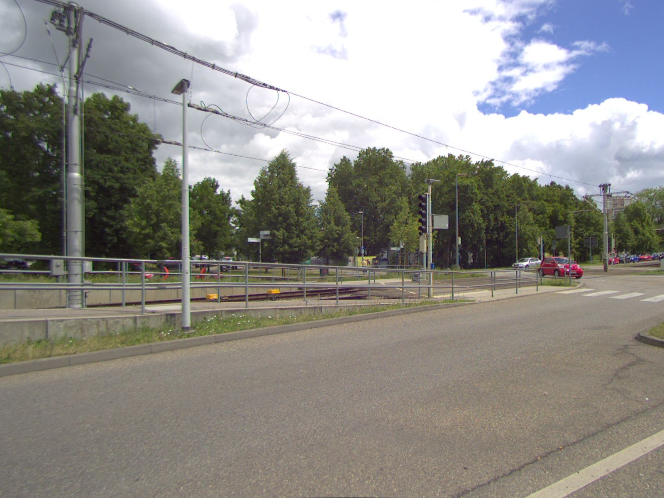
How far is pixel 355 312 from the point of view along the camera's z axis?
9014 millimetres

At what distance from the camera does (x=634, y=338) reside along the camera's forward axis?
6930mm

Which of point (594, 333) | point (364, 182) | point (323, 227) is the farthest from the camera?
point (364, 182)

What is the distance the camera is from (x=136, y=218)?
2408 centimetres

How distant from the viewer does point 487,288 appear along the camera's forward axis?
16.5m

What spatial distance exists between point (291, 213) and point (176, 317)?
22509 millimetres

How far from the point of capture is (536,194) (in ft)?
221

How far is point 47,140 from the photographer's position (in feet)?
91.3

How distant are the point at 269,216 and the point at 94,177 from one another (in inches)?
486

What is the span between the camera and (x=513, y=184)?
222ft

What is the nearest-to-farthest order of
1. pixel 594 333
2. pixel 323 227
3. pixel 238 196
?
pixel 594 333
pixel 323 227
pixel 238 196

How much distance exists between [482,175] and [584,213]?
20.6 meters

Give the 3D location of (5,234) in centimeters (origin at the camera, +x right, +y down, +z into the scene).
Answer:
(-1586, -66, 2059)

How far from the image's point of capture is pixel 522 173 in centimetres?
6766

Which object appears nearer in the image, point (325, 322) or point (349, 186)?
point (325, 322)

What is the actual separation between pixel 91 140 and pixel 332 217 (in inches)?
813

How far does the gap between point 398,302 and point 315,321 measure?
3.00 metres

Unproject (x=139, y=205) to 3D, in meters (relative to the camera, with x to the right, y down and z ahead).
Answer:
(-11.34, -2.49, 24.70)

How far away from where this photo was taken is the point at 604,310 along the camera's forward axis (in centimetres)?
1039

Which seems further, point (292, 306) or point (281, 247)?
point (281, 247)

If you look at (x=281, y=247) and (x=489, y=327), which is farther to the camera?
(x=281, y=247)

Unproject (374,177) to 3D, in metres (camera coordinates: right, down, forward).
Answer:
(7.73, -12.32, 72.91)

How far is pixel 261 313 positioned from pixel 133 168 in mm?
25942
